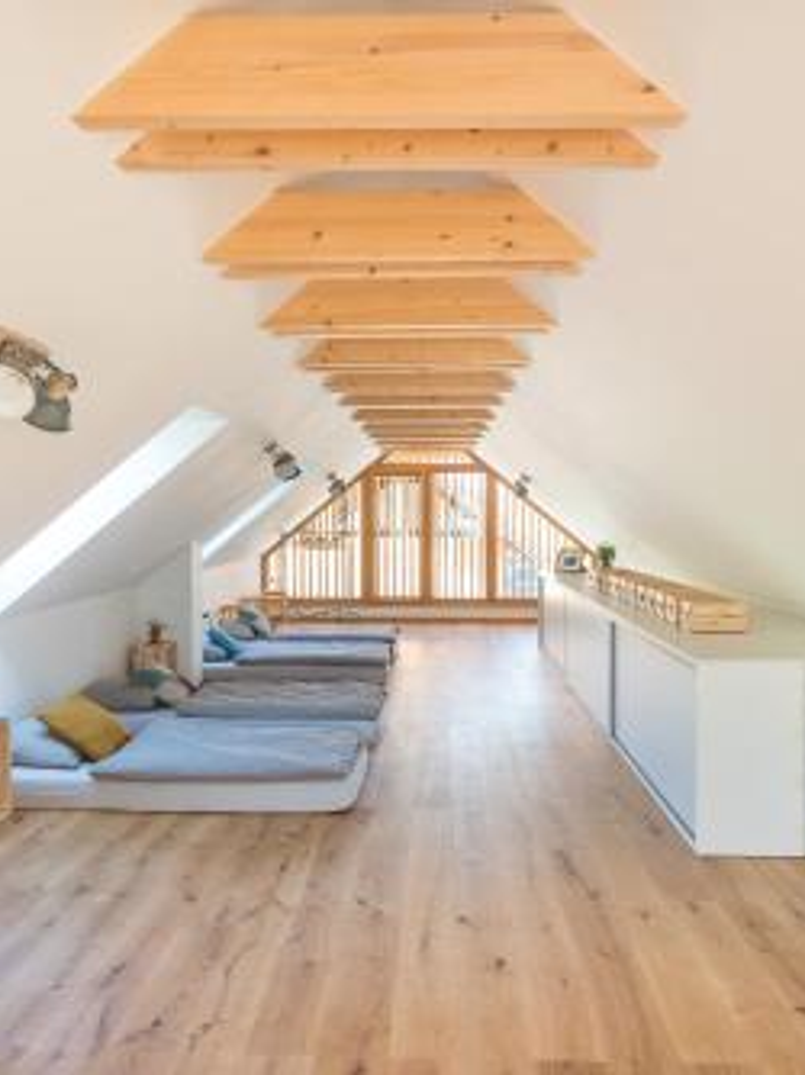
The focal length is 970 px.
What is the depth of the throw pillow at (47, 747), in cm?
475.8
